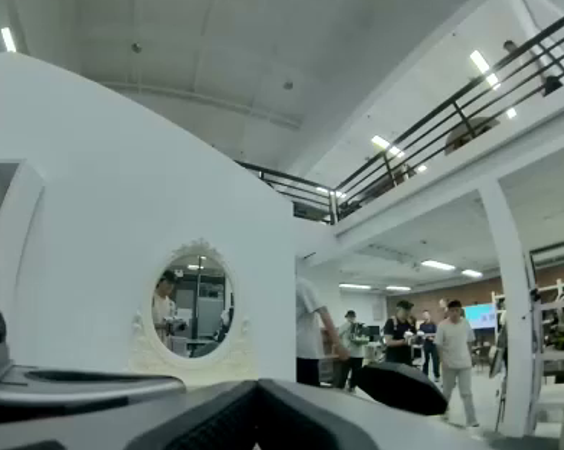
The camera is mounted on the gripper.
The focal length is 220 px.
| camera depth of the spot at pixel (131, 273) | 0.9 m |
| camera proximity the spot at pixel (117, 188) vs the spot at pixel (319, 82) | the spot at pixel (117, 188) |
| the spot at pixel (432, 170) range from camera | 2.2 m |
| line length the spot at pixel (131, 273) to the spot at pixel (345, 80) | 4.5 m |
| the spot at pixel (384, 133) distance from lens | 4.3 m |
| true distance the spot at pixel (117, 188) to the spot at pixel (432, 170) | 2.9 m |
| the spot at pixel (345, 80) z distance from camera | 3.8 m |
